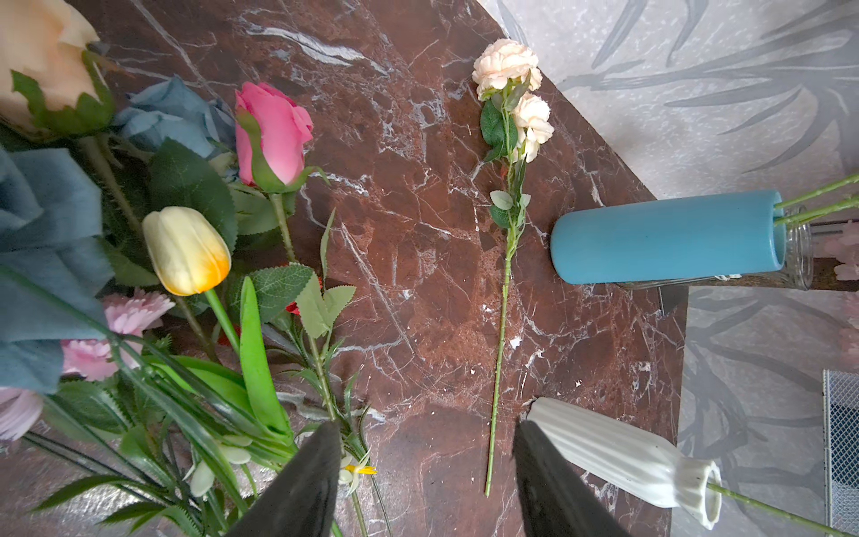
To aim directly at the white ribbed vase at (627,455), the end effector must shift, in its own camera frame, down.
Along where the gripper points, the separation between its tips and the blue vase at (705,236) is 21 cm.
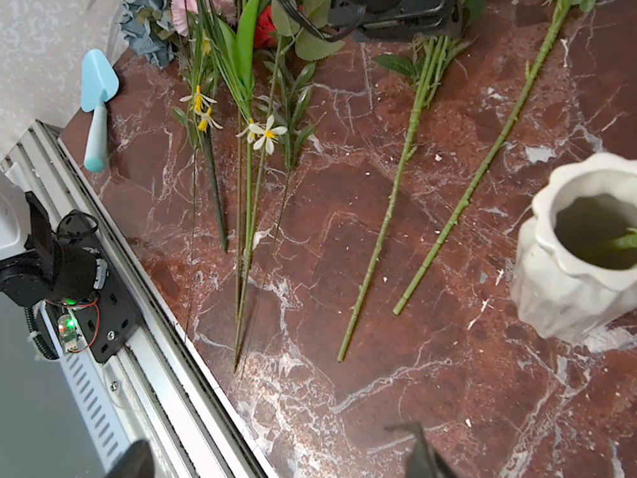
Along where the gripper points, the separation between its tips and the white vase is 9 cm.
